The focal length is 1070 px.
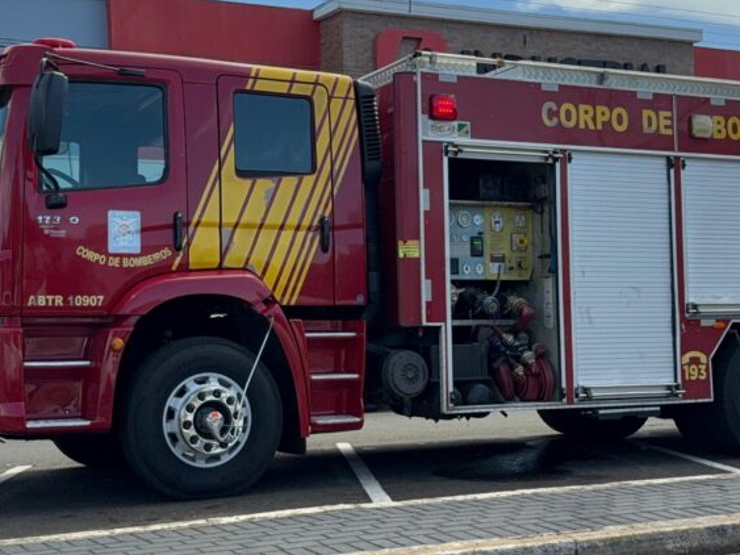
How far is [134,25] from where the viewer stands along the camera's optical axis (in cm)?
2354

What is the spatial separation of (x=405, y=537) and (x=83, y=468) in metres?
4.14

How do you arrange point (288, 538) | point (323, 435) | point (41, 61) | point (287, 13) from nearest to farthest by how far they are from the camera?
point (288, 538), point (41, 61), point (323, 435), point (287, 13)

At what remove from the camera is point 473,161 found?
8.41 metres

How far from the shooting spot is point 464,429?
11.9 metres

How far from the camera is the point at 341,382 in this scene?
7.54m

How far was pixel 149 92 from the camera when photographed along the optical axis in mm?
7118

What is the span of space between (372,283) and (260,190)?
116 cm

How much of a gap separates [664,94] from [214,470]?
483cm

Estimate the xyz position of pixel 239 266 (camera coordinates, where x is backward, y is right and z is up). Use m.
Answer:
(-7.20, -0.88, 0.08)

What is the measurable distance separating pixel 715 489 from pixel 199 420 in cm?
337

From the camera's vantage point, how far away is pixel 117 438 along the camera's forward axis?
7483 mm

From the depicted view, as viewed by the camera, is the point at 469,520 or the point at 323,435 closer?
the point at 469,520

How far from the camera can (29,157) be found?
6699mm

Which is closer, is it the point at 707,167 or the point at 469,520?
the point at 469,520

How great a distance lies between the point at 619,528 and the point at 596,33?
2439 centimetres

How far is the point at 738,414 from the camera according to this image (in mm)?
9085

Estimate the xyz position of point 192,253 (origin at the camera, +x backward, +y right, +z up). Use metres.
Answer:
(-7.04, -1.18, 0.16)

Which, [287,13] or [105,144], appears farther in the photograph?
[287,13]

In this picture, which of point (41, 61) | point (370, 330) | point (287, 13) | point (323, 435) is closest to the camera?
point (41, 61)

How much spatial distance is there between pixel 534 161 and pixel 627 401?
2.05 meters

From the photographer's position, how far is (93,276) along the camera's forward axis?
677 centimetres

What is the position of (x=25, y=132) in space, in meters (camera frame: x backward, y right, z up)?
(-6.72, -2.21, 0.93)
